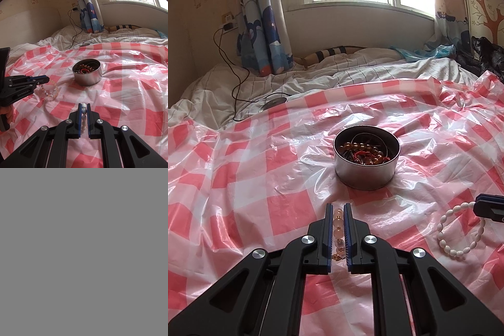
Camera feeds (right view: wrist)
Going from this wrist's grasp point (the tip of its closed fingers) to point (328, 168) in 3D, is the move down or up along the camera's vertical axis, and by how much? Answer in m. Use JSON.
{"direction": "up", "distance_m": 0.035}

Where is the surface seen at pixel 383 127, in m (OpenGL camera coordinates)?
(0.100, 0.086, -0.318)

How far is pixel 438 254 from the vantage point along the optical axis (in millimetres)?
133

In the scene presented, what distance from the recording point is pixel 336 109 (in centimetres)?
35.7

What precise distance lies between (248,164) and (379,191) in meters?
0.227

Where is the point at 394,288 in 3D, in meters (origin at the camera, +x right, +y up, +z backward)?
(0.023, -0.047, -0.046)

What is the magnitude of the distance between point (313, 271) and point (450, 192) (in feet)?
0.701

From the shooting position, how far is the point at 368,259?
6.9cm

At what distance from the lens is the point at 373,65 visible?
0.656 metres

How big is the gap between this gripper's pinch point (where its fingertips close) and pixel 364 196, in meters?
0.090

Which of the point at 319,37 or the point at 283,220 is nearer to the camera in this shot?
the point at 283,220

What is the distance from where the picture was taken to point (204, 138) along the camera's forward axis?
1.048ft

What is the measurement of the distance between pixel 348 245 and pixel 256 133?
1.230 feet

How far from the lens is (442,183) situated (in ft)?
0.664

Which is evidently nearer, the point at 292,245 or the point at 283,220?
the point at 292,245

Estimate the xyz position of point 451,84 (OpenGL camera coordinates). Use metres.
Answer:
(0.481, 0.348, -0.464)

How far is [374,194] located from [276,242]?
0.142 metres

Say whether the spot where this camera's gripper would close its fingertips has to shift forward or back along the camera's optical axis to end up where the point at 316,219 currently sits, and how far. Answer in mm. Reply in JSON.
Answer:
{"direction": "forward", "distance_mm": 51}

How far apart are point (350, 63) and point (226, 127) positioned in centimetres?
60.7

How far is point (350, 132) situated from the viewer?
259mm

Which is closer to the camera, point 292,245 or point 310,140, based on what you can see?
point 292,245

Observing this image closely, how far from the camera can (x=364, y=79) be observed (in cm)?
54.5

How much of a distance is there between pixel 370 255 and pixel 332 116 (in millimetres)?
313

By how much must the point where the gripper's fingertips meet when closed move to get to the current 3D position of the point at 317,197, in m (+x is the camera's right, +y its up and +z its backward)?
(-0.023, -0.003, -0.071)

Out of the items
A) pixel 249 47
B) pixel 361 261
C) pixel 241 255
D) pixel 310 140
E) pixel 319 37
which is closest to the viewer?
pixel 361 261

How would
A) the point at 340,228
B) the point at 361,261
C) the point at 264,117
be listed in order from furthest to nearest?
1. the point at 264,117
2. the point at 340,228
3. the point at 361,261

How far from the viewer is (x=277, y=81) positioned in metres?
0.595
